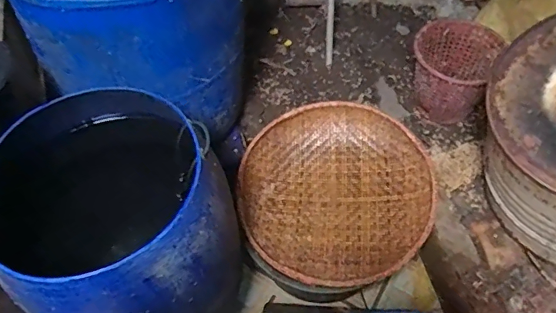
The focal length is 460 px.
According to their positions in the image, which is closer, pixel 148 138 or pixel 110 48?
pixel 110 48

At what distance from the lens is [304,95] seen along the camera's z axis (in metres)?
1.741

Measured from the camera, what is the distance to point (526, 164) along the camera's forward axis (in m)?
1.040

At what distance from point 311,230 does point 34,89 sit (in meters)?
0.809

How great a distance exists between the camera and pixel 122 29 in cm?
98.9

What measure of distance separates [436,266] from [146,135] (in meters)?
0.925

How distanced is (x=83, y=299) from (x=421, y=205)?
2.899ft

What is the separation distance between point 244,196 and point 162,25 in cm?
54.0

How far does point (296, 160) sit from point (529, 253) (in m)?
0.726

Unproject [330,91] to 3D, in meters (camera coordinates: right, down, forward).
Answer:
(0.201, -0.248, 1.760)

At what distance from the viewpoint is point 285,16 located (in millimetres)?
1969

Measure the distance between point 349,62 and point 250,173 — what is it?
0.720m

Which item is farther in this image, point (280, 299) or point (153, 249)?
point (280, 299)

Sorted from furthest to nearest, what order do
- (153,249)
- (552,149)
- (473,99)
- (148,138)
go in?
(473,99) > (148,138) > (552,149) > (153,249)

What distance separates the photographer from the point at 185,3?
3.365 feet

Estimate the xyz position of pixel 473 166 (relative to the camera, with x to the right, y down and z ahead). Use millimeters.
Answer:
(648, 34, 1532)

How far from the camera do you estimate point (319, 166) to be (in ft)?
4.683

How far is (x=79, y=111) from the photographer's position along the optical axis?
3.293ft

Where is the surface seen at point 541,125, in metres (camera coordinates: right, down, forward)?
(0.603, -0.072, 1.059)

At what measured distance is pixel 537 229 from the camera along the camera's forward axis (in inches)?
47.04

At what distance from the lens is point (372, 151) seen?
1.417 meters

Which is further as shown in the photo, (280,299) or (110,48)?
(280,299)

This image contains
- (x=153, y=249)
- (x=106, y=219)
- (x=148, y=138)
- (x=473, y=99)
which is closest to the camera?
(x=153, y=249)
